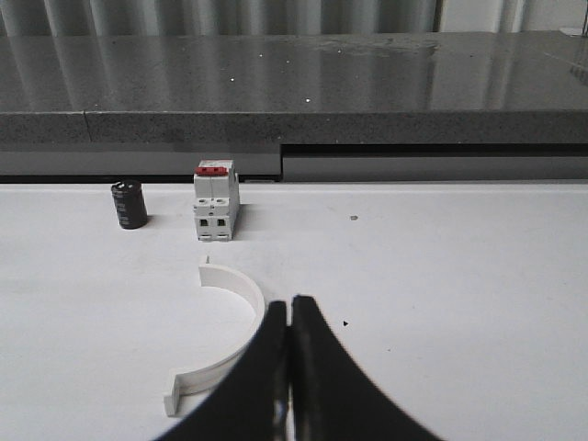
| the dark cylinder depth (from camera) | 47.0 centimetres. |
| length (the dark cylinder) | 5.2 centimetres. |
